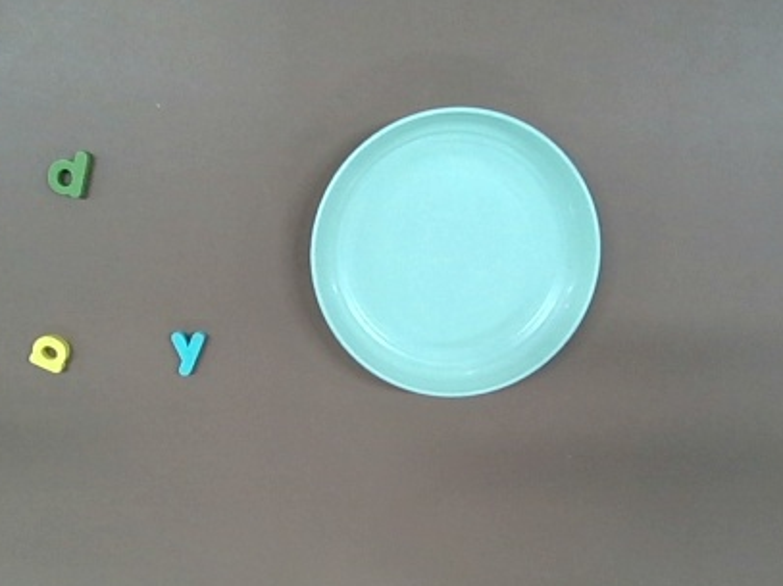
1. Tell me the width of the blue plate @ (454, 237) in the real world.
19.8 centimeters or so.
